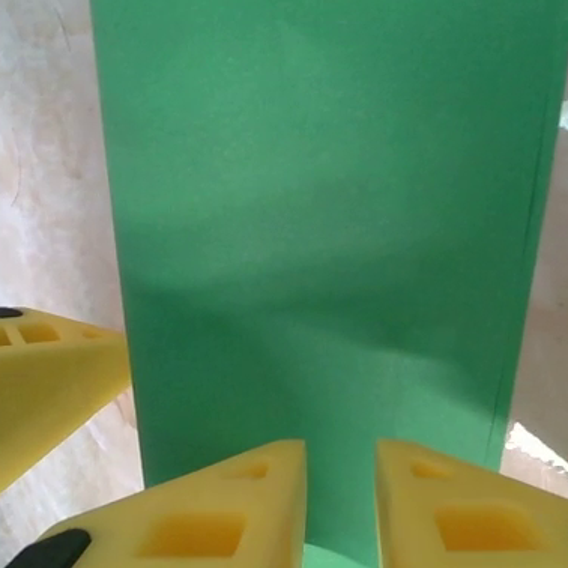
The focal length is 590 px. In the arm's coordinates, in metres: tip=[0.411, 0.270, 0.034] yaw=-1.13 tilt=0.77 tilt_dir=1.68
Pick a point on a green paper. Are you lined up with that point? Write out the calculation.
Green paper: at (329, 148)
Spot straight below the gripper: (414, 420)
Gap right in the picture ~ -0.014 m
Gap up in the picture ~ 0.048 m
Picture right, in the arm's axes = (cos(yaw), sin(yaw)) = (cos(-1.13), sin(-1.13)) = (0.427, -0.904)
Picture up, in the arm's axes = (-sin(yaw), cos(yaw)) = (0.904, 0.427)
Move = gap right * picture right + gap up * picture up = -0.014 * (0.427, -0.904) + 0.048 * (0.904, 0.427) = (0.037, 0.033) m
Goal = tip + move = (0.411, 0.270) + (0.037, 0.033) = (0.448, 0.303) m
Distance to move = sqrt(0.037**2 + 0.033**2) = 0.050 m
Lined up (within 0.02 m)? 0.050 >= 0.02, so no
